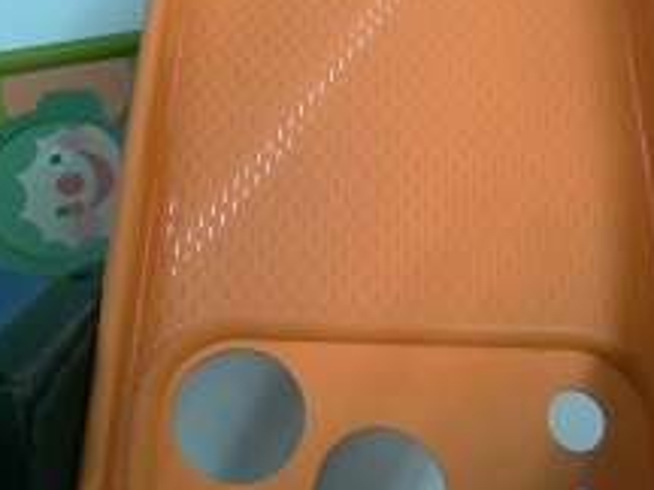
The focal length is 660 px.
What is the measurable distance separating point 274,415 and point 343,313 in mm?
72

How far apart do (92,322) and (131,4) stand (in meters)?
0.129

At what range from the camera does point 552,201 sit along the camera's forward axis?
86 mm

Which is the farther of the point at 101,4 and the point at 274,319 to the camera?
the point at 101,4

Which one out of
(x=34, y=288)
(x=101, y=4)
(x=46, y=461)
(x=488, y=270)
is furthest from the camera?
(x=101, y=4)

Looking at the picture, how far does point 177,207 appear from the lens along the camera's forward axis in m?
0.085

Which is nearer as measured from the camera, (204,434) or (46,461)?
(46,461)

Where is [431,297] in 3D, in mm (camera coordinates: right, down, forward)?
(13, 7, 81)

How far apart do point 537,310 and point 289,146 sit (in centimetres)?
3.9

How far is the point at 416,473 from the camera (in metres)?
0.144

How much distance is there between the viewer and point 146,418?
7.5cm

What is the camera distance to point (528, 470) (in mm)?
74

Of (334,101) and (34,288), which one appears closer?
(334,101)

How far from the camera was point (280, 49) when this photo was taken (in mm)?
94

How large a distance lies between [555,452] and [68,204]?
0.376 ft

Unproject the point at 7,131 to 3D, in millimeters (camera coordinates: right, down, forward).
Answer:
(-73, -26, 150)

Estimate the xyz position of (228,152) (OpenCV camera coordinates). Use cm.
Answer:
(-1.3, -1.2, 8.8)

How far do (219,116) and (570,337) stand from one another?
0.177ft

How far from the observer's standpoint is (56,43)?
0.158 m

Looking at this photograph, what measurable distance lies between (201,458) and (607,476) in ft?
0.300

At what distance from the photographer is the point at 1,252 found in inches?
5.56

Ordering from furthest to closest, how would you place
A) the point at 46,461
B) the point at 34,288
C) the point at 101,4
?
the point at 101,4
the point at 34,288
the point at 46,461

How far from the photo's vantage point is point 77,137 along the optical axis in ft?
0.495
